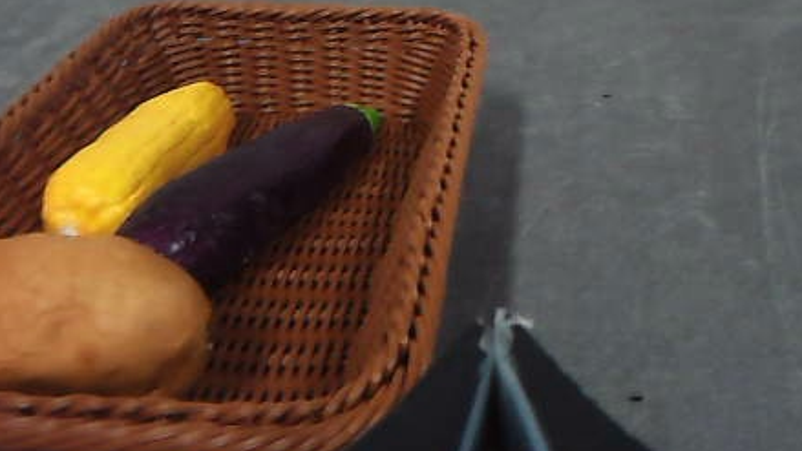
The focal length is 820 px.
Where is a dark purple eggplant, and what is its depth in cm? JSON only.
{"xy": [207, 220], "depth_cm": 30.4}
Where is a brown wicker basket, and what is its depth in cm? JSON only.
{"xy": [326, 329], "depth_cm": 31.2}
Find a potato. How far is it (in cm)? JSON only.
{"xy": [28, 311], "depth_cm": 23.6}
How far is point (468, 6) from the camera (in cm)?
61.8
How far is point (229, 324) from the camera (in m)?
0.31
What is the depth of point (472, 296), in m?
0.35
